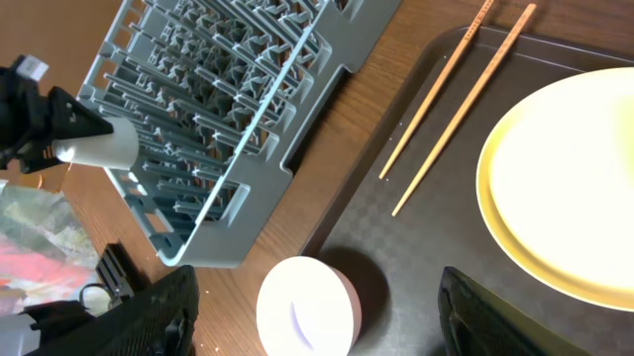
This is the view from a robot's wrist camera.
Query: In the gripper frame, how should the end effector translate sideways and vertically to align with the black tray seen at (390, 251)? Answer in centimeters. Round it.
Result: The alignment correction needed for the black tray seen at (390, 251) in the end effector's frame is 8 cm to the right and 14 cm down.
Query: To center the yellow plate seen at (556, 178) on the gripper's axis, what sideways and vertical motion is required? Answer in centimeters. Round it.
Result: It's 21 cm to the right and 4 cm down in the gripper's frame.
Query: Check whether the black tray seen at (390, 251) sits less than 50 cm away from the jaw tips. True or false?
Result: true
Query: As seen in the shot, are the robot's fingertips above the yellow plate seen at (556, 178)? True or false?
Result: False.
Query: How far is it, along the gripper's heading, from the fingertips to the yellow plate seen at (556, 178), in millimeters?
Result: I'd say 179 mm.
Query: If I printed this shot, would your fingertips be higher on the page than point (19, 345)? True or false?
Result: True.
